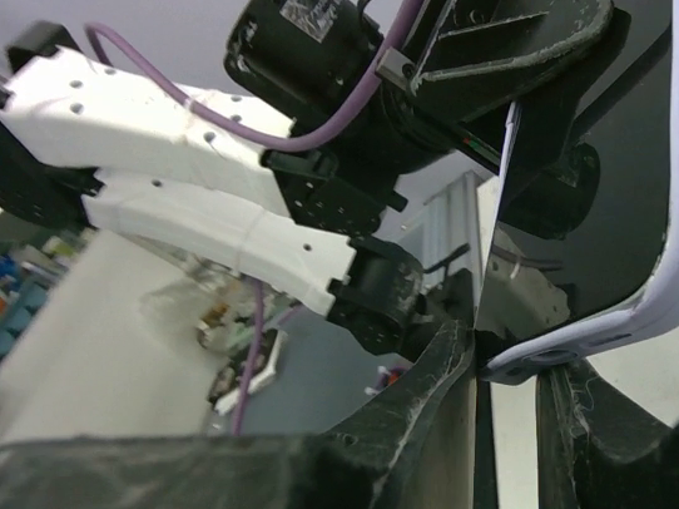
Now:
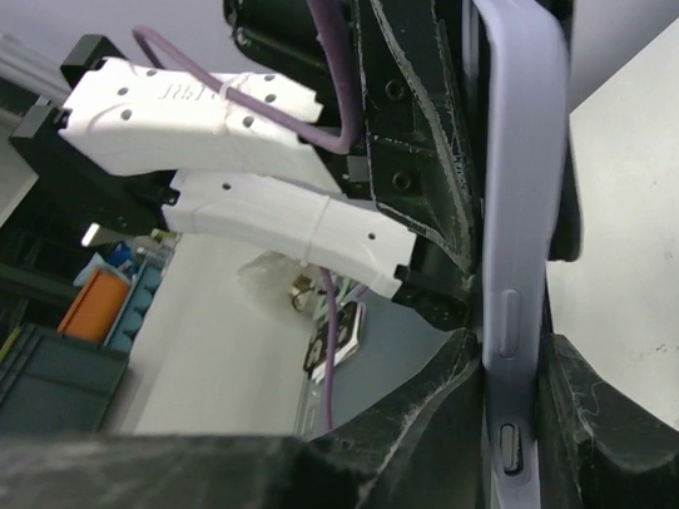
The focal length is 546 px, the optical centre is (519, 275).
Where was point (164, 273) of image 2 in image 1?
[52, 294]
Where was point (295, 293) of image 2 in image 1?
[202, 328]
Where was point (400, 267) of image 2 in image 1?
[334, 282]
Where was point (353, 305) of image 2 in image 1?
[273, 333]
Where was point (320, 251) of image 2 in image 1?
[250, 258]
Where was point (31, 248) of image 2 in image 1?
out of view
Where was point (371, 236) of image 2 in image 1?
[307, 247]
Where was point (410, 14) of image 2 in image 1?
moved
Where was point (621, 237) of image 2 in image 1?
hidden
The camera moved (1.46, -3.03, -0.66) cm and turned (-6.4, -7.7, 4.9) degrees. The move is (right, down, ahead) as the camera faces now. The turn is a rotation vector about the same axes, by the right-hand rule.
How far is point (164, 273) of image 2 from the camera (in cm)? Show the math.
Same point in image 1: (52, 294)
Lens distortion: too large to triangulate
Depth ≈ 266.5 cm
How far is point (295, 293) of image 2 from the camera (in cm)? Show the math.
Same point in image 1: (202, 328)
Lens distortion: small
With the camera's turn undone = (202, 328) rotated by (6.4, 7.7, -4.9) degrees = (298, 287)
Shift in y = 287 - 293 = -6 px, too small to triangulate
Depth ≈ 289.3 cm
